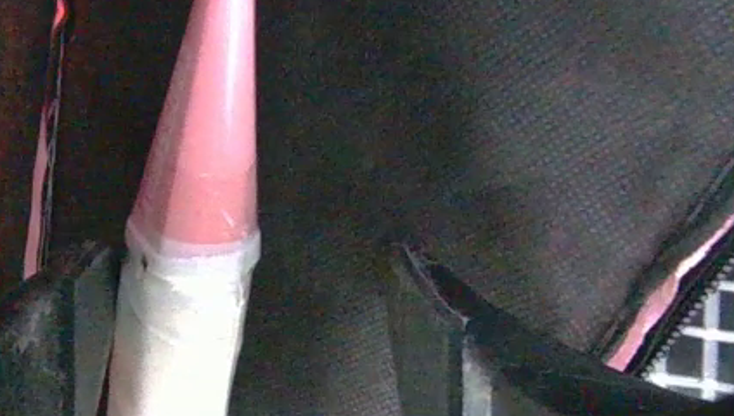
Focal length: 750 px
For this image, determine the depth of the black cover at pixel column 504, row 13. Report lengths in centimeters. 14.8
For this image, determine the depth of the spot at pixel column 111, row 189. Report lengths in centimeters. 16.9
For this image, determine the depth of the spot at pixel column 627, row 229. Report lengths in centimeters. 15.2
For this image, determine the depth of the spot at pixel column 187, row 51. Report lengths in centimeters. 11.8
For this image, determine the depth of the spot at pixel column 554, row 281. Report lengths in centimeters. 15.7
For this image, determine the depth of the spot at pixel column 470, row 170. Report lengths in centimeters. 15.9
